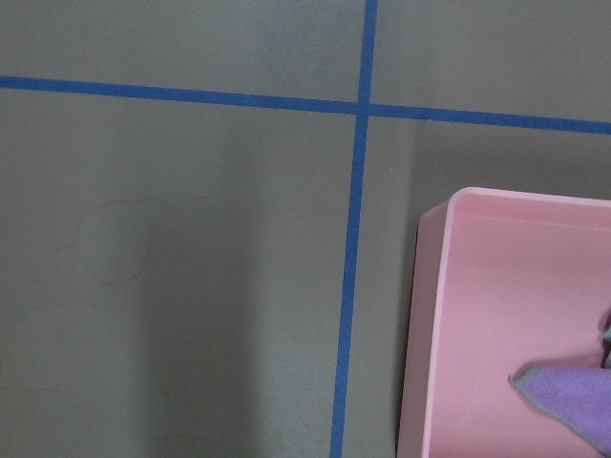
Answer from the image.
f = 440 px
Query: What's the depth to the cloth at (573, 395)?
Result: 34.6 centimetres.
Query: Tell me the distance from the viewpoint to the pink tray at (496, 325).
Result: 36.7 centimetres.
Query: Please determine how far apart point (71, 94) and the cloth at (573, 395) are.
Result: 47.5 centimetres.
Query: How far away does point (71, 94) sit from the point where this was shot?
Result: 37.0 centimetres.
Query: If I'm looking through this camera, how far away is point (270, 279)?
Result: 36.9 centimetres.
Query: Estimate how far from the lens point (109, 302) is.
Result: 36.9 centimetres.
